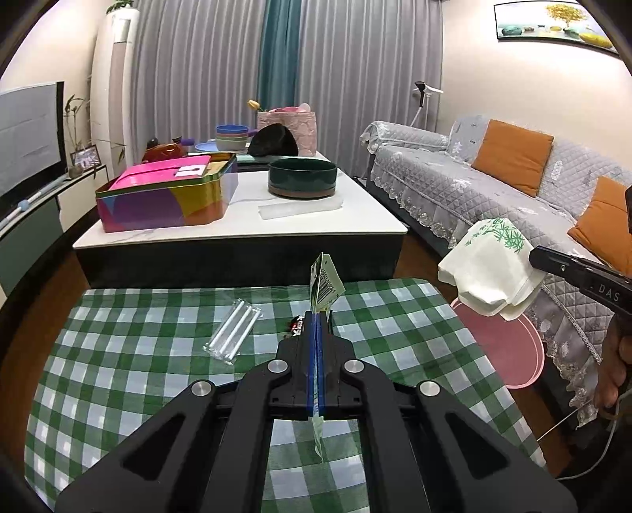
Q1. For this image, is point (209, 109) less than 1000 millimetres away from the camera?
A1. No

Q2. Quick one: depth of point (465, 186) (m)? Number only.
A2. 0.808

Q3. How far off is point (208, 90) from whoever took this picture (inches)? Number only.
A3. 60.2

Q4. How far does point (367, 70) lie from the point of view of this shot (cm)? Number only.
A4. 166.7

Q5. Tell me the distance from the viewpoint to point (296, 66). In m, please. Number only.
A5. 1.562

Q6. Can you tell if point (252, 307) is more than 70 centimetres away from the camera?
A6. No

